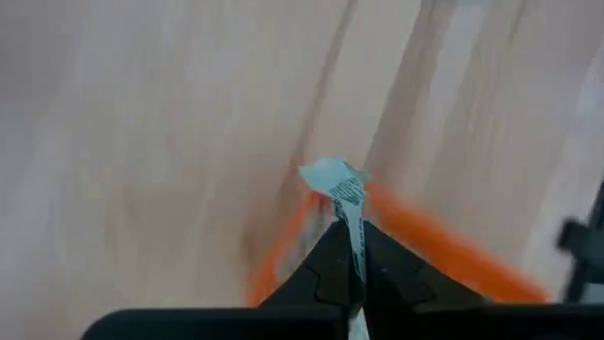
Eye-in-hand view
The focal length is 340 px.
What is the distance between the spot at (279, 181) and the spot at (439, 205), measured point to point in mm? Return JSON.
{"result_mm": 110}
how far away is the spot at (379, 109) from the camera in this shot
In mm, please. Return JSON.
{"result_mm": 218}
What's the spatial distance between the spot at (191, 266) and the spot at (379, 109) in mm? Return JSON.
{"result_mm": 154}
